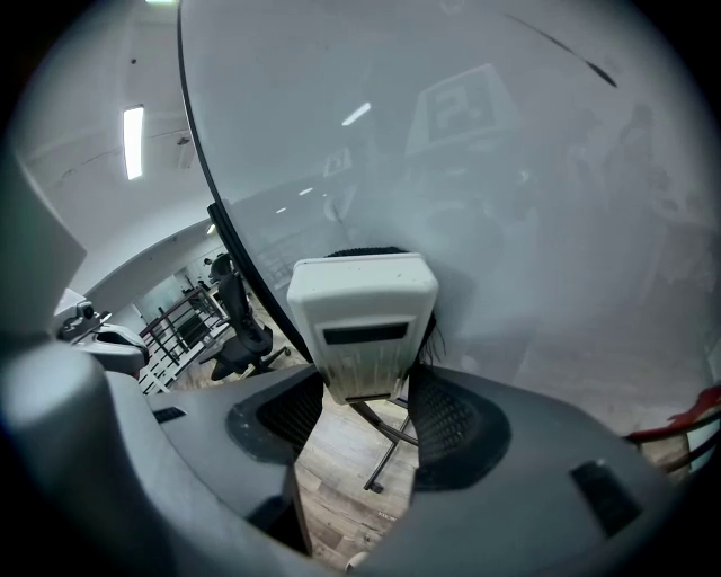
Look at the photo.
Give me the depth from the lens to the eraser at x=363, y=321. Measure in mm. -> Its depth is about 68 millimeters.
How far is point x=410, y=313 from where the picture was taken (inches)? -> 2.6 inches from the camera.
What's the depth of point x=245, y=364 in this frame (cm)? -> 110.1 centimeters from the camera.
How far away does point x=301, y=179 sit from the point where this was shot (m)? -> That's 0.090 meters.
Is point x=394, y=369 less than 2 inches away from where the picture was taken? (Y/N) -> N.
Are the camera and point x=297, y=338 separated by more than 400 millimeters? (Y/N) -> N.
